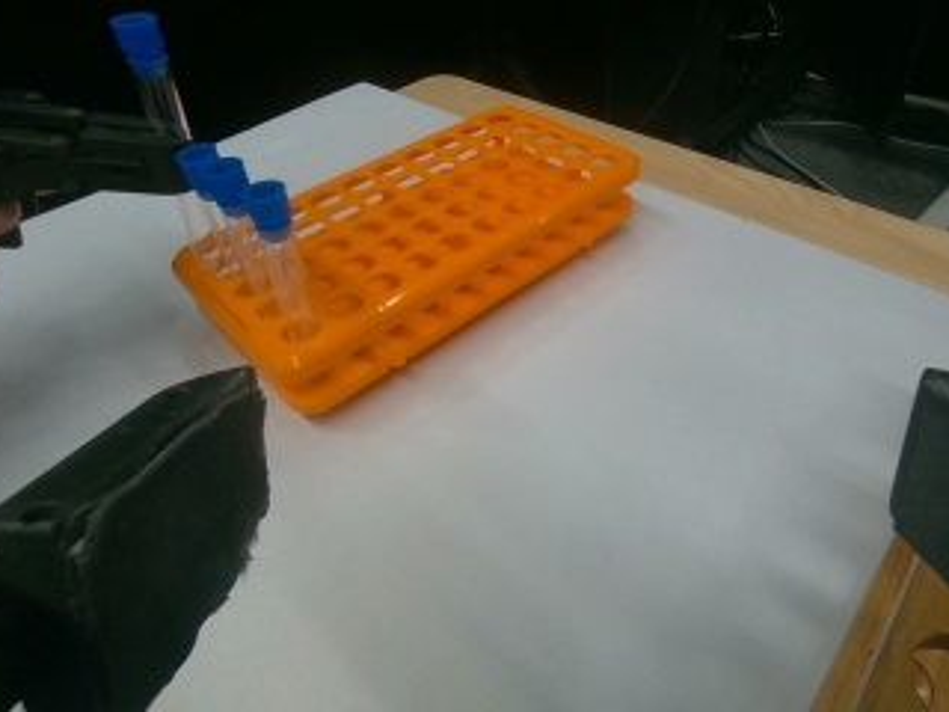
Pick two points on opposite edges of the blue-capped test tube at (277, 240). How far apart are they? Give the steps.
Physical span ≈ 6.7 cm
Opposite edges: (261, 181), (304, 335)
Apparent span = √((304 − 261)² + (335 − 181)²) = 160 px
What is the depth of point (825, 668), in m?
0.215
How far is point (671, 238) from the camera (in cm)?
39.9
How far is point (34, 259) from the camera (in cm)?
42.8
